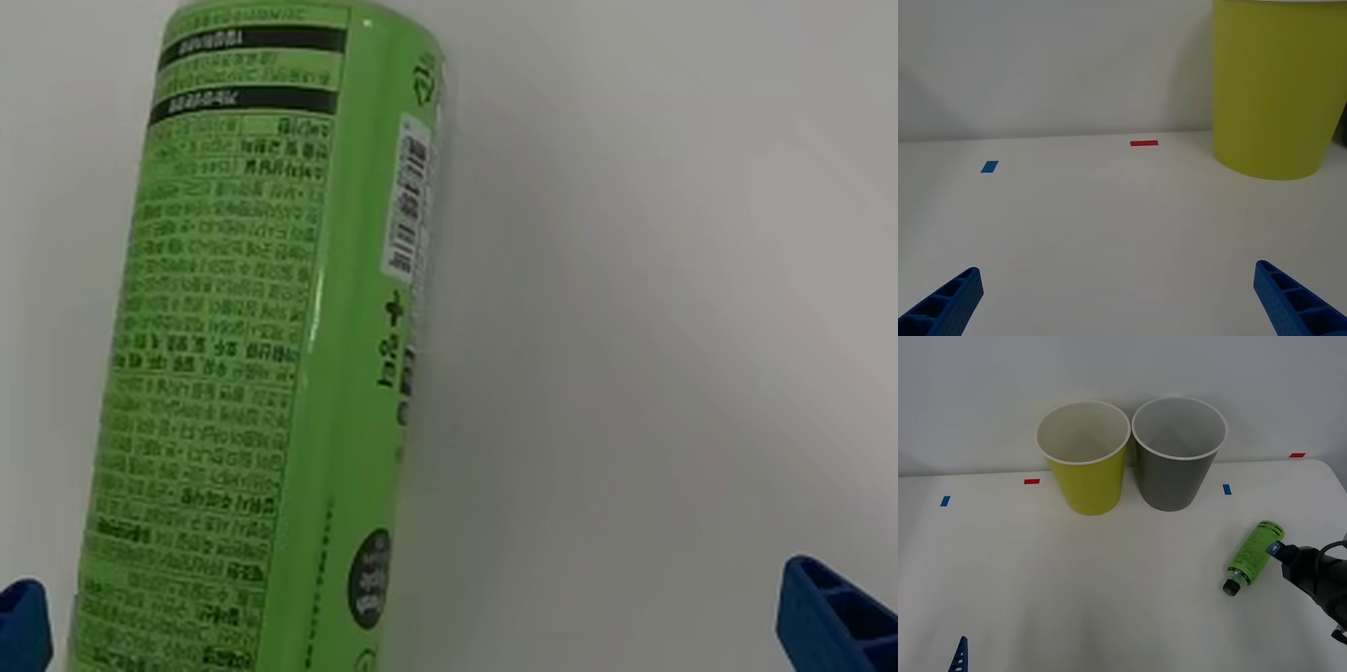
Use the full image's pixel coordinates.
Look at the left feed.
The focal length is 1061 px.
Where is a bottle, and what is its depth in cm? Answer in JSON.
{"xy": [275, 429], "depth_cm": 19.4}
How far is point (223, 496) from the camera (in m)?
0.192
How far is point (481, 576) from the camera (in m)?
0.238
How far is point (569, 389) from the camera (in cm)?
24.0
